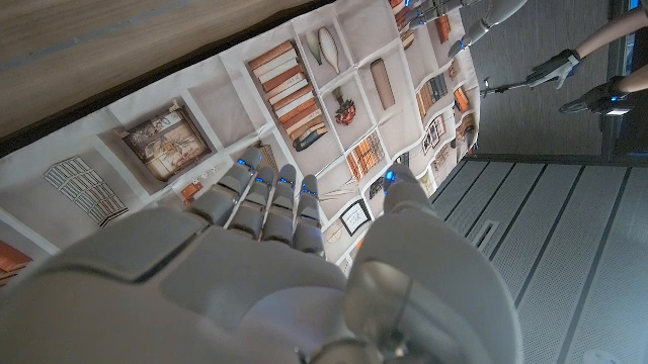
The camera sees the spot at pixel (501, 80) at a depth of 170.6 cm.
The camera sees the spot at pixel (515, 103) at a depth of 171.1 cm.
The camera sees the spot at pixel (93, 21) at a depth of 25.8 cm.
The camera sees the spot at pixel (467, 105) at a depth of 109.8 cm.
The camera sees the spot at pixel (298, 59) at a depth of 61.8 cm.
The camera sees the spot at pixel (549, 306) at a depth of 111.3 cm.
